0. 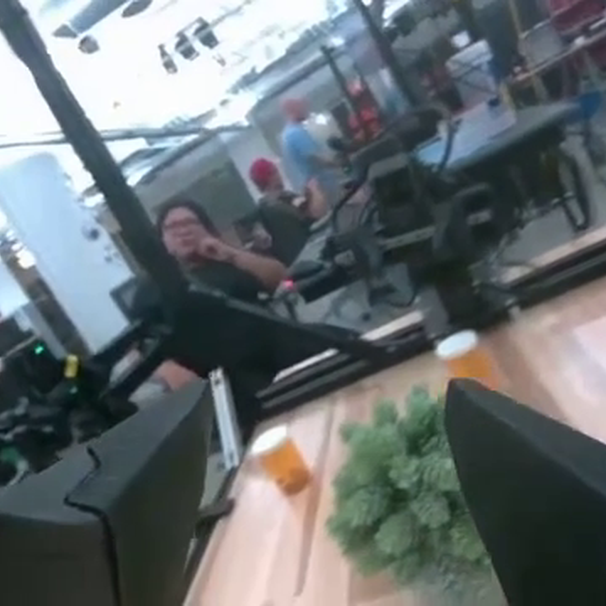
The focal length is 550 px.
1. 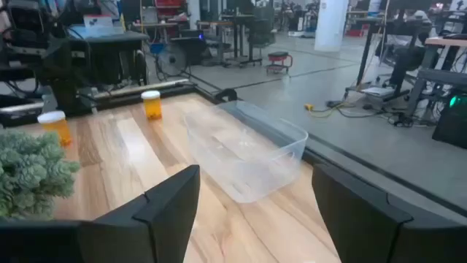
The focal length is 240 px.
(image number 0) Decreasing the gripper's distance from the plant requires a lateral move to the right.
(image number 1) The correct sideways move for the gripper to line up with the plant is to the left.
